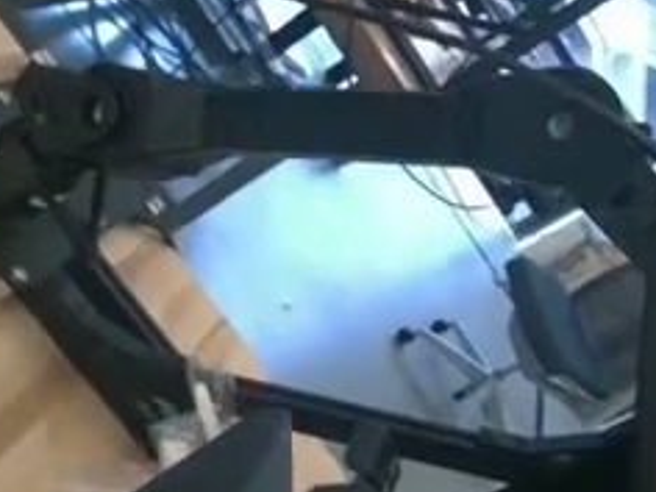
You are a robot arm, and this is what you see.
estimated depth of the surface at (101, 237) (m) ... 0.677
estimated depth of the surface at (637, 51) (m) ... 4.239
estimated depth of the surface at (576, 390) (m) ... 2.958
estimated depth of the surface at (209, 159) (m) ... 0.535
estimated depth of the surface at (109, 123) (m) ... 0.536
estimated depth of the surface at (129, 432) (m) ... 0.609
